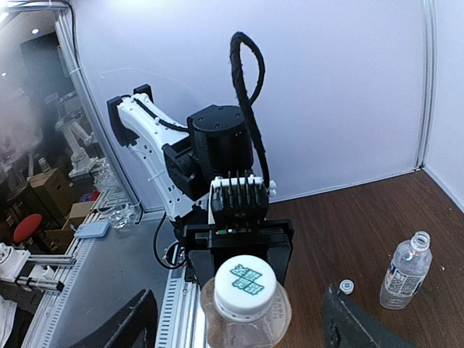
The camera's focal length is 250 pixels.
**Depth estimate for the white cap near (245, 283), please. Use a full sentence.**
Measured from the camera, the white cap near (245, 283) is 0.108m away.

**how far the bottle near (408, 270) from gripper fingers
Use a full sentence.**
Measured from the fingertips, the bottle near (408, 270) is 0.353m away.

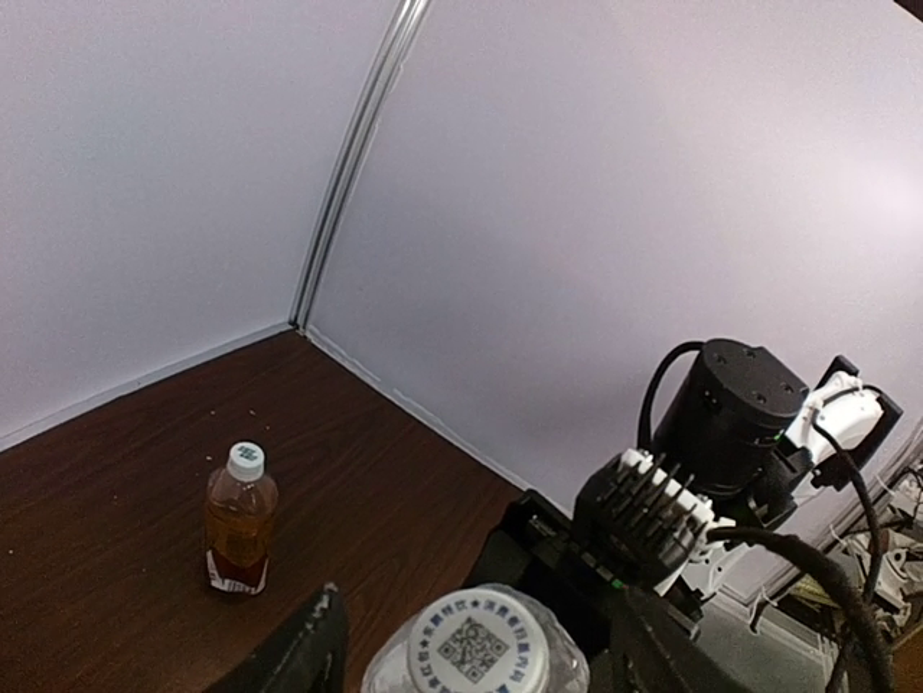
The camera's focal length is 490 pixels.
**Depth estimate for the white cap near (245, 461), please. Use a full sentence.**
Measured from the camera, the white cap near (245, 461) is 0.356m away.

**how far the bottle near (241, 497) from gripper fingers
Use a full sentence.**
Measured from the fingertips, the bottle near (241, 497) is 0.340m away.

